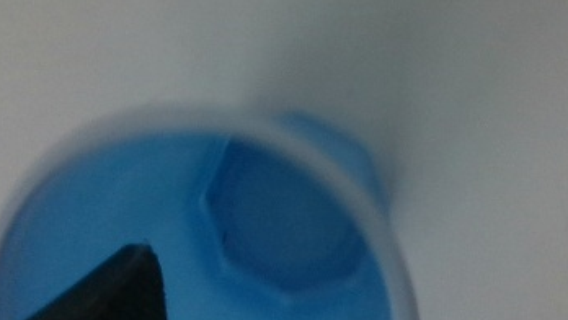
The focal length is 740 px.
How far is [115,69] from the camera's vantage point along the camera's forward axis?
7.48 inches

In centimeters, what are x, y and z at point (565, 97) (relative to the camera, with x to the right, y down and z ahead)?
(6.6, -1.5, 16.8)

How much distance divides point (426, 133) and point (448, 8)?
3.0 centimetres

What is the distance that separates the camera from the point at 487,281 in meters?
0.180

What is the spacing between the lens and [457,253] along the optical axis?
0.180 m

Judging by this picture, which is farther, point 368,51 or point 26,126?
point 26,126

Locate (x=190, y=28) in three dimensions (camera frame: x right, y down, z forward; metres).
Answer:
(-0.023, -0.033, 0.184)

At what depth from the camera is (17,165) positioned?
0.201 meters

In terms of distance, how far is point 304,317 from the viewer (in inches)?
7.50

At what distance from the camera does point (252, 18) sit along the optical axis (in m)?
0.180

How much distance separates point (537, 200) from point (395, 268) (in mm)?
38

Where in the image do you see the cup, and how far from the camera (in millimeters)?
(217, 255), 192 millimeters

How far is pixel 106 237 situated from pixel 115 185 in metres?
0.014

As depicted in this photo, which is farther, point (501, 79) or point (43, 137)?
point (43, 137)

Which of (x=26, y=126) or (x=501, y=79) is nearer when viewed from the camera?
(x=501, y=79)

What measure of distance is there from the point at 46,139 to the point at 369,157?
0.085 m

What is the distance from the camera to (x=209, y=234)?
0.627 feet

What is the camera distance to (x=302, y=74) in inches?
7.08
